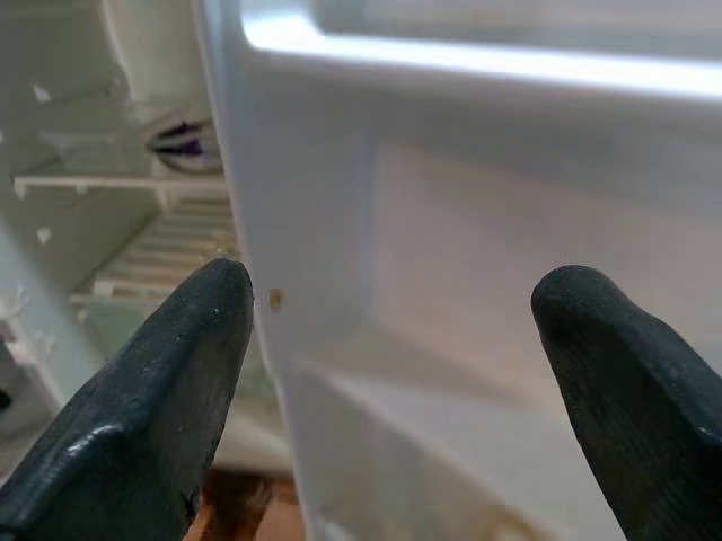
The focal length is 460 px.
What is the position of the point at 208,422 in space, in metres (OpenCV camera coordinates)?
(-0.026, 0.026, 0.076)

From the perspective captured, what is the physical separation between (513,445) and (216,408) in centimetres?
22.5

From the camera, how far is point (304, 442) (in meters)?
0.380

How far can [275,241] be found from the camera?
27.4 cm

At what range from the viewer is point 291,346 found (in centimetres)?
31.9

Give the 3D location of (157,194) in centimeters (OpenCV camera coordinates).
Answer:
(-36.9, -12.6, 82.7)

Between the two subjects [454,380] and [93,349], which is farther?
[93,349]

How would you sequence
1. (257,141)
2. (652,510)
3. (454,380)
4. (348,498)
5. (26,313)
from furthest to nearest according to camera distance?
(26,313), (348,498), (454,380), (257,141), (652,510)

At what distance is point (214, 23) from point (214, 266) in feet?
0.530

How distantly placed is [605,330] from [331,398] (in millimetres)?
281

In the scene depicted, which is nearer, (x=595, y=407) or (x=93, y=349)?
(x=595, y=407)

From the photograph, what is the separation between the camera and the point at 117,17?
665 millimetres

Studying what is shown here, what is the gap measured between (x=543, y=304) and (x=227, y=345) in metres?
0.064

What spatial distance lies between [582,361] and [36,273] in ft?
2.207

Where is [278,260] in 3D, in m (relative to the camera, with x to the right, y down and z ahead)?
(-0.051, -0.002, 0.282)

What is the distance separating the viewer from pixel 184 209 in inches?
31.58

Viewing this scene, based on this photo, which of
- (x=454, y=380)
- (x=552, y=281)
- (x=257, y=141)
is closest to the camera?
(x=552, y=281)

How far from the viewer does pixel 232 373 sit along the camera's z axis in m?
0.088

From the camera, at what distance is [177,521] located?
0.068m

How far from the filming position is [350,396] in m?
0.302

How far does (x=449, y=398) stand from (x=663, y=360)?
0.765ft

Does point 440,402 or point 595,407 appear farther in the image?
point 440,402

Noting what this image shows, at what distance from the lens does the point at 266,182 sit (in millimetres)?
252
